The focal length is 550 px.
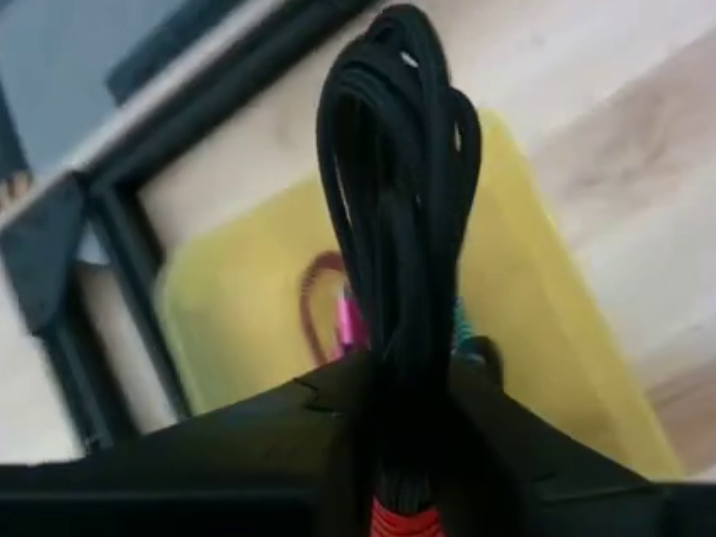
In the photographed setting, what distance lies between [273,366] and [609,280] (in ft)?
0.480

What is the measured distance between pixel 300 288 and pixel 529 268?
0.327 feet

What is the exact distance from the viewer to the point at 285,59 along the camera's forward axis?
0.256 metres

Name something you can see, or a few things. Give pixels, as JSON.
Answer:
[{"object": "maroon-red cable", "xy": [329, 303]}]

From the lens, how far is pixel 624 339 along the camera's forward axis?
0.206m

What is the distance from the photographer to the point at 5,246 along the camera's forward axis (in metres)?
0.281

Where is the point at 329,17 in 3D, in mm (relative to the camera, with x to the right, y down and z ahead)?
(-13, -111, 244)

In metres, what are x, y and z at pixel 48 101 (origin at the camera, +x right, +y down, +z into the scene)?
(-0.802, -0.431, 1.395)

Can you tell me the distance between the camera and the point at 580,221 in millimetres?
214

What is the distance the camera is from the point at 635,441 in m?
0.201

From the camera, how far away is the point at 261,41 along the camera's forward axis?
0.250 metres

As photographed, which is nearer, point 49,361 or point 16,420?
point 49,361

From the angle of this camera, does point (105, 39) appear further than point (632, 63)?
Yes

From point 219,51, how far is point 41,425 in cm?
21.9

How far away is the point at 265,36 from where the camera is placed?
250 mm

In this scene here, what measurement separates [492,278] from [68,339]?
0.207 metres

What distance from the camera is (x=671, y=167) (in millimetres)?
206

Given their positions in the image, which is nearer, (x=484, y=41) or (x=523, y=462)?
(x=523, y=462)
